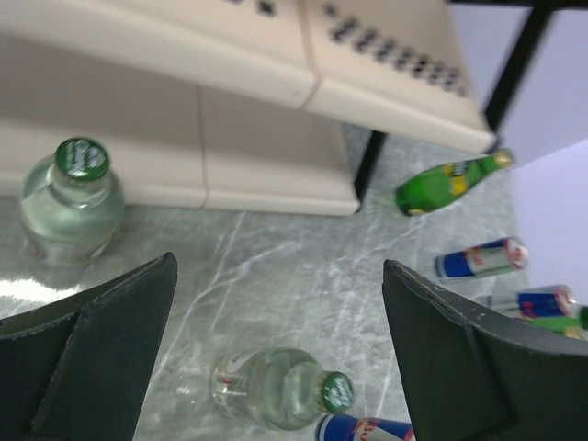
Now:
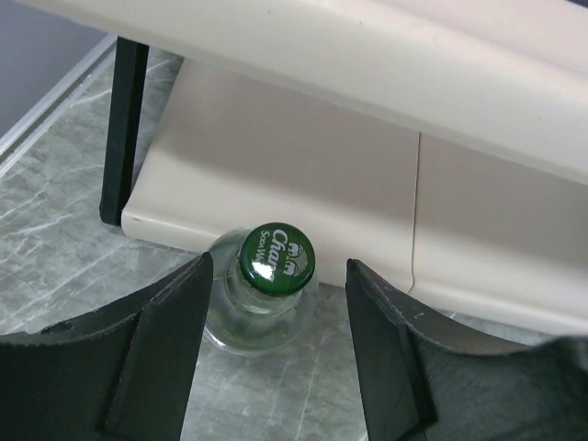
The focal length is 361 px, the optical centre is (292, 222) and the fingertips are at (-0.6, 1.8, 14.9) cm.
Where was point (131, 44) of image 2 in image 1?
out of view
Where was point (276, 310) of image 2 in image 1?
[93, 200]
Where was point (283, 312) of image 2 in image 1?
[99, 203]
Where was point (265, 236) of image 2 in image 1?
[70, 146]
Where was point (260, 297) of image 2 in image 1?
[77, 186]
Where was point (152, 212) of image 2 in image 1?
out of view
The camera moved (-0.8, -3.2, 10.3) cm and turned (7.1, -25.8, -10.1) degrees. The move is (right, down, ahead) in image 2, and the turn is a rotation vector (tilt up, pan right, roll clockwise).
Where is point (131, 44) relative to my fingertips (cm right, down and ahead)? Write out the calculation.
Same point in image 1: out of view, so can't triangulate
Depth ≈ 21.8 cm
Right of the camera ≈ -9.9 cm
Down from the camera ≈ -10.9 cm
From the fingertips = (right, down, depth) − fingertips = (-9.9, -10.9, 21.8) − (-0.6, 1.8, 14.9) = (-9.3, -12.7, 6.9) cm
Between the fingers? no
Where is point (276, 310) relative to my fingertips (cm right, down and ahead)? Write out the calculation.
Same point in image 1: (93, 200)
Lens distortion: small
With the camera's turn undone = (93, 200) rotated by (-7.1, 25.8, 10.1) degrees = (275, 228)
Disparity in y = 228 − 310 = -82 px
Pixels from centre = 228 − 222 = 6 px
Depth = (focal length × move down − pixels from centre × move ahead) / disparity = (361 × (-3.2) − 6 × 10.3) / (-82) = (-1155.2 − 61.8) / (-82) = -1217 / (-82) = 14.8 cm
Right of the camera = (x − centre x) × depth / focal length = (276 − 292) × 14.8 / 361 = -0.7 cm
Down from the camera = (y − centre y) × depth / focal length = (310 − 222) × 14.8 / 361 = 3.6 cm
From the fingertips = (right, down, depth) − fingertips = (-0.7, 3.6, 14.8) − (-0.6, 1.8, 14.9) = (-0.1, 1.8, -0.1) cm
Between the fingers? maybe
